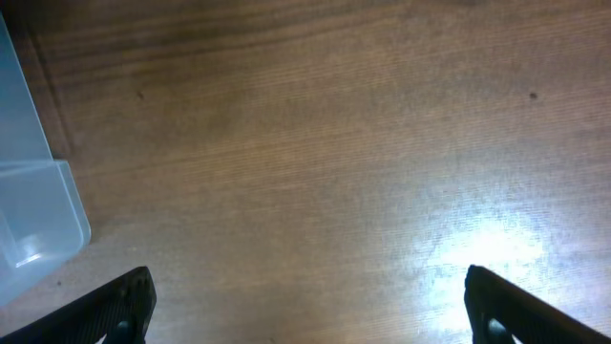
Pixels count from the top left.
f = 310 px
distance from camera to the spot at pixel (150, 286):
10 cm.
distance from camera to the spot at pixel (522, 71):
22 cm.
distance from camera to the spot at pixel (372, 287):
24 cm.
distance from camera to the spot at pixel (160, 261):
25 cm.
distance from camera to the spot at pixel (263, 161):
23 cm.
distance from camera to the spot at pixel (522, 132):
22 cm.
